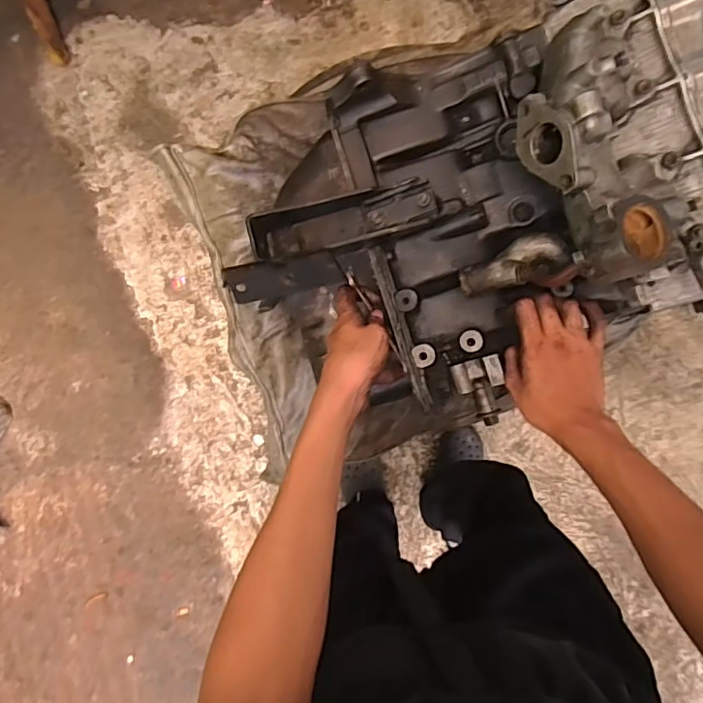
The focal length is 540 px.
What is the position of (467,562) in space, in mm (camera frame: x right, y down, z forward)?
(119, 218, 585)

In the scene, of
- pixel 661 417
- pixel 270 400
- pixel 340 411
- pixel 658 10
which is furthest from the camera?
pixel 661 417

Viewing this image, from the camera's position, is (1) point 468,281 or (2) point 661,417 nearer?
(1) point 468,281

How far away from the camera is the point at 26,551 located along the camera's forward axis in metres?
1.181

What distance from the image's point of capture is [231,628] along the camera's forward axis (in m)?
0.366

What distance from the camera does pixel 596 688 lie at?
397mm

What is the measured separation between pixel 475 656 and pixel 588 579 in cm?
26.5

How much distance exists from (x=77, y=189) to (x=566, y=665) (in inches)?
50.72

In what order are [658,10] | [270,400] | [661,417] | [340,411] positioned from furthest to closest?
[661,417], [270,400], [658,10], [340,411]

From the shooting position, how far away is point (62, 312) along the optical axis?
1216 mm

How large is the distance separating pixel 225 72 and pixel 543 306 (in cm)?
109.4

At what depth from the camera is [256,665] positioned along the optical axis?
35.2 cm

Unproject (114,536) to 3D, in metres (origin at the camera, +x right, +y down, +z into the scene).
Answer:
(-0.530, 0.413, 1.207)

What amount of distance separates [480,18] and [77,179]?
1.049m

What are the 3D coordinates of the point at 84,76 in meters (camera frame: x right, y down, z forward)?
(-0.645, -0.666, 1.255)

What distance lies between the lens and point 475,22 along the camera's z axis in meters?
1.321

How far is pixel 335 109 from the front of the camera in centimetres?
56.6

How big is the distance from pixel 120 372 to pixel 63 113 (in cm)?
63.9

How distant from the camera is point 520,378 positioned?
0.526 metres

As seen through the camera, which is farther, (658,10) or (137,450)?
(137,450)

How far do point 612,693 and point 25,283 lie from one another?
1278 mm

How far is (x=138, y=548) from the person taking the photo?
1.215 m

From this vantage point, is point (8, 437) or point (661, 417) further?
point (661, 417)
